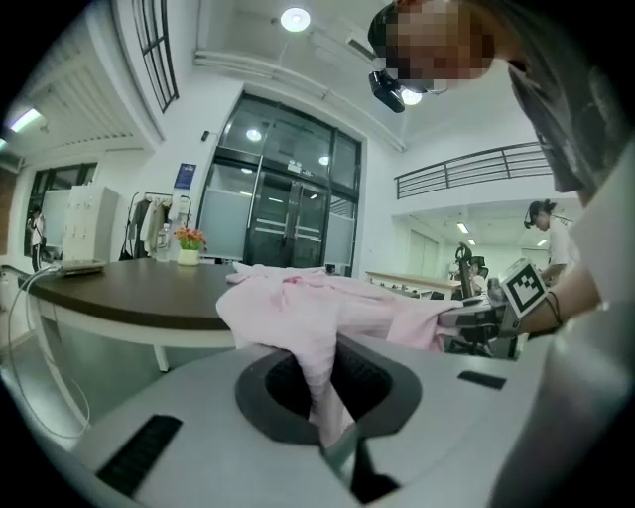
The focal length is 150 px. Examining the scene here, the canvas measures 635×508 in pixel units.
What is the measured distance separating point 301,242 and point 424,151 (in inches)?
174.52

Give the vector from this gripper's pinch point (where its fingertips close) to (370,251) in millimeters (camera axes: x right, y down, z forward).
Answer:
(1297, -169, 3649)

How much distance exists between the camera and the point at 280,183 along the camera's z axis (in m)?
2.847

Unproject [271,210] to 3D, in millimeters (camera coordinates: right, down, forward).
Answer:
(-959, -892, 2811)

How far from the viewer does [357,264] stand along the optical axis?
11.995 ft

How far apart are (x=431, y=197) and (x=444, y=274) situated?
5440mm

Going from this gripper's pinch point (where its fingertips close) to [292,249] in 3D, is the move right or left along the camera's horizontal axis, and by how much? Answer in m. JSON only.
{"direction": "left", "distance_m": 0.584}

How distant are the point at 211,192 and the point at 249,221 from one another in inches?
35.98

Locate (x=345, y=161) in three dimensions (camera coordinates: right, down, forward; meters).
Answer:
(0.708, -2.618, 3.701)

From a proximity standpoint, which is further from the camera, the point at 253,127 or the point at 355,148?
the point at 355,148

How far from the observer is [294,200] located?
3.016 meters

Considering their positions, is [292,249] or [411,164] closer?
[292,249]

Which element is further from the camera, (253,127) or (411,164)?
(411,164)

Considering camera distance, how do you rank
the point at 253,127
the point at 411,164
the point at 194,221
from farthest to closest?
the point at 411,164 > the point at 253,127 > the point at 194,221

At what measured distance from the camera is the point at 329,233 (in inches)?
138.73

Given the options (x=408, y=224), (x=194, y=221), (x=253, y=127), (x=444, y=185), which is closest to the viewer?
(x=194, y=221)

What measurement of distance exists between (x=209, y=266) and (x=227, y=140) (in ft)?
10.354

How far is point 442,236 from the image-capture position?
617.9 centimetres

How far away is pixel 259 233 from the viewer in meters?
2.732

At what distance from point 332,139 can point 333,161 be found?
72.2 centimetres

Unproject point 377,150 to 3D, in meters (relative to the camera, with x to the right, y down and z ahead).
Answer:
(1.711, -3.158, 3.767)

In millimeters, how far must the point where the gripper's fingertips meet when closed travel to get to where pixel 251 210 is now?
2920

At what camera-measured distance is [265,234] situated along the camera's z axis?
9.138 ft

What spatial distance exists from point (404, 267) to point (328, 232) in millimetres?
2993

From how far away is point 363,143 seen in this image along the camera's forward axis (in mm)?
3726

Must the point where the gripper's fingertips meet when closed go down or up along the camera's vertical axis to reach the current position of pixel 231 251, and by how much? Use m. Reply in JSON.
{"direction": "up", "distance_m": 0.137}

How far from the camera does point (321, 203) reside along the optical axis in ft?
10.974
